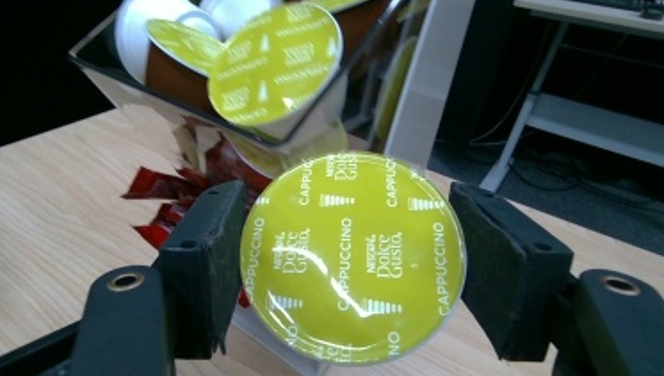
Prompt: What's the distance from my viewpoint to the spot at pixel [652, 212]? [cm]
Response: 176.0 centimeters

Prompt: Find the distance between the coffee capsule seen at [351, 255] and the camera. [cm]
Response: 8.7 centimeters

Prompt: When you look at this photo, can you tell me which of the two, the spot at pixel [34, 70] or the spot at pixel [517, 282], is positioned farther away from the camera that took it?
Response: the spot at pixel [34, 70]

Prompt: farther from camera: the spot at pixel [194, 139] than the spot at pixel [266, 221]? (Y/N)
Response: Y

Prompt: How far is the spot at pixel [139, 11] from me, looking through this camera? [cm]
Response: 17.5 centimeters

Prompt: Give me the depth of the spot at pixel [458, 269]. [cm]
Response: 8.5 centimeters

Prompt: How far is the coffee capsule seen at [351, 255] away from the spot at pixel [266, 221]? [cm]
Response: 2.2 centimeters

